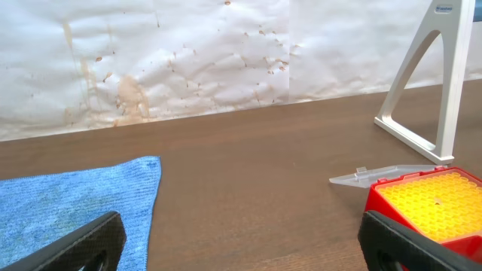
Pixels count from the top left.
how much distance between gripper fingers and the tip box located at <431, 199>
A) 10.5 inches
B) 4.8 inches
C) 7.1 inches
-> A) 10.5 inches
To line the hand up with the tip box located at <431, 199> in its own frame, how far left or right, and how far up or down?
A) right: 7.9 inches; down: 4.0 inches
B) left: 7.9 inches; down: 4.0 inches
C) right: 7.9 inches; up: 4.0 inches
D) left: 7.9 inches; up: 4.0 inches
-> A) right: 7.9 inches; down: 4.0 inches
